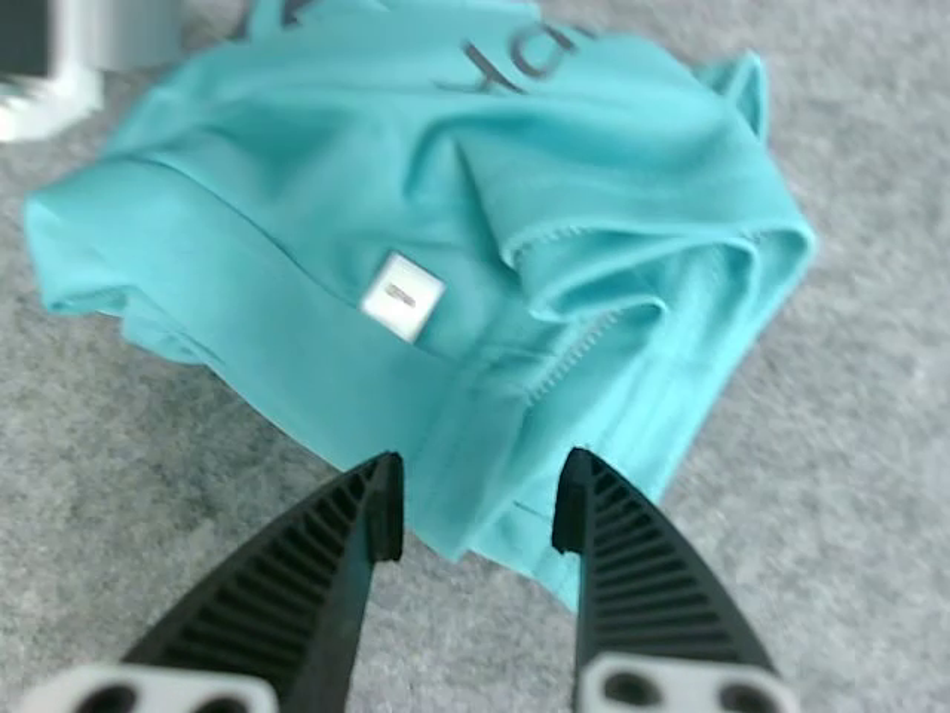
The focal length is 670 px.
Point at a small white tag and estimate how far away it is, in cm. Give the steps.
Location: (403, 294)
Edges: (384, 326), (420, 268)
Apparent span = sqrt((420 - 384)^2 + (326 - 268)^2) = 68 px
True span ≈ 1.6 cm
Distance from the camera = focal length * true span / apparent span = 670 * 1.6 / 68 = 15.8 cm
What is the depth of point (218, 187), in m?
0.148
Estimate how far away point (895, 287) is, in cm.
17.8
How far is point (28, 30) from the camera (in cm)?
10.4
